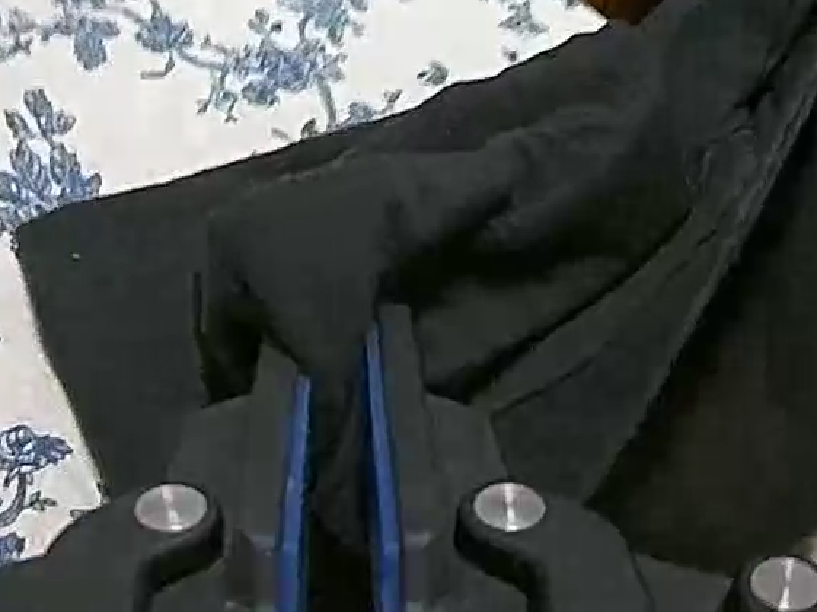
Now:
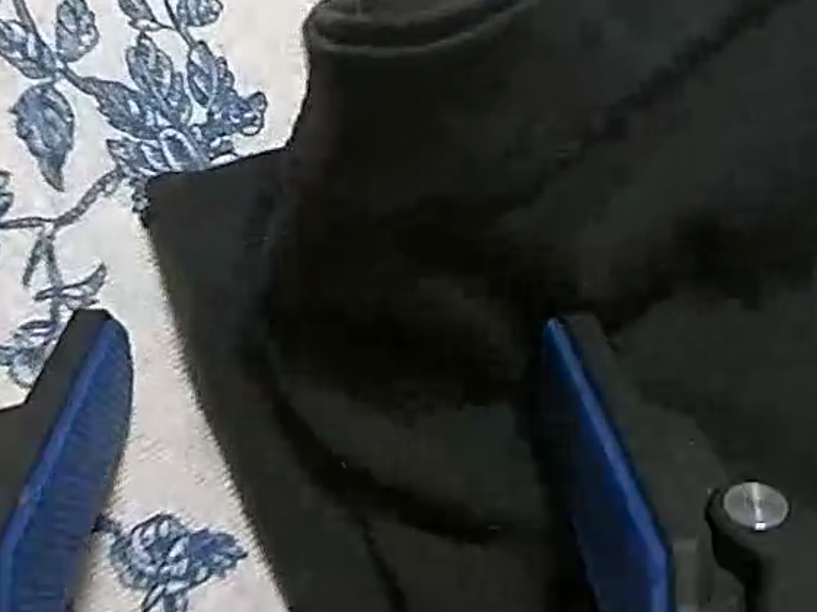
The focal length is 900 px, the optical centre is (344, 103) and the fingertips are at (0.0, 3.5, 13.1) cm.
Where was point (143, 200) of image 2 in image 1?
[16, 241]
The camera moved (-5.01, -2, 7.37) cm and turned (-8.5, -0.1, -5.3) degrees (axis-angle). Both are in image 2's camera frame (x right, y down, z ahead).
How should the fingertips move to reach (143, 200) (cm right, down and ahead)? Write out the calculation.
In image 1: (16, 241)
Lens distortion: too large to triangulate
Depth ≈ 14.0 cm
Right of the camera = (x − centre x) × depth ÷ focal length = (143 − 344) × 14.0 ÷ 900 = -3.1 cm
Down from the camera = (y − centre y) × depth ÷ focal length = (200 − 103) × 14.0 ÷ 900 = 1.5 cm
From the fingertips = (right, down, depth) − fingertips = (-3.1, 1.5, 14.0) − (0.0, 3.5, 13.1) = (-3.1, -2.0, 0.9) cm
Between the fingers? maybe
